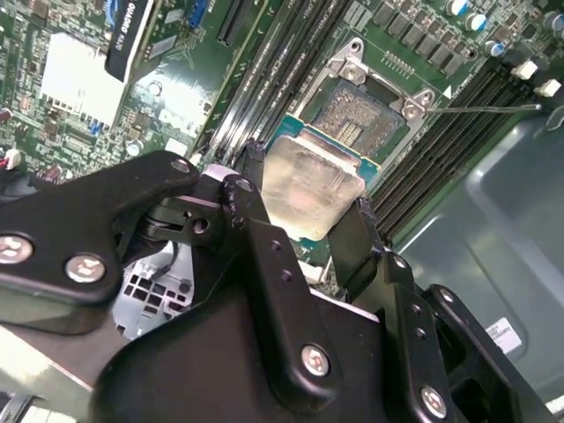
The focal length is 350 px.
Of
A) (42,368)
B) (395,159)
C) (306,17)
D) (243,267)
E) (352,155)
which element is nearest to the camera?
(42,368)

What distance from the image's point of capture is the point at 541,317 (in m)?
0.164

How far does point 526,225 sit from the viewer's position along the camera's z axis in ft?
0.633

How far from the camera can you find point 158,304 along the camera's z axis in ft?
0.998

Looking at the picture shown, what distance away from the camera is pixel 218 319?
0.223 ft

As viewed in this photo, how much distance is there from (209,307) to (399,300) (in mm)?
51

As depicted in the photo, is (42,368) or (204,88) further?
(204,88)

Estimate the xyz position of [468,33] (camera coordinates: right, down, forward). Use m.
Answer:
(0.107, -0.101, 0.197)

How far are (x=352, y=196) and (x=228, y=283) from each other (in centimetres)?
7.4

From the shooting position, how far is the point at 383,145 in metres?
0.233

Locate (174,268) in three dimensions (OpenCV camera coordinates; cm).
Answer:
(-9.7, 5.3, 32.0)

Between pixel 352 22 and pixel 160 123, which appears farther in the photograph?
pixel 160 123

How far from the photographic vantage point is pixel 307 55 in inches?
8.06

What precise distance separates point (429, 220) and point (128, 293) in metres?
0.252

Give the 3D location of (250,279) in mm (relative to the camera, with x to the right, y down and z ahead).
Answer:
(-7, 15, 77)

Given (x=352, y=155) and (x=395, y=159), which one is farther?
(x=395, y=159)

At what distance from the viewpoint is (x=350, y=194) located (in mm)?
145

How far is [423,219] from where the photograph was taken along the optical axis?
0.266 m

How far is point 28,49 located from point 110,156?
7.6 cm

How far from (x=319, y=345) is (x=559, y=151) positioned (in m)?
0.210

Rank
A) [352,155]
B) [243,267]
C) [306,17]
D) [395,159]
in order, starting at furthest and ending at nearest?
[395,159] > [306,17] > [352,155] > [243,267]

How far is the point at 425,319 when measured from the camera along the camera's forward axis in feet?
0.298

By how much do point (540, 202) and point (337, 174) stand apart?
0.436ft
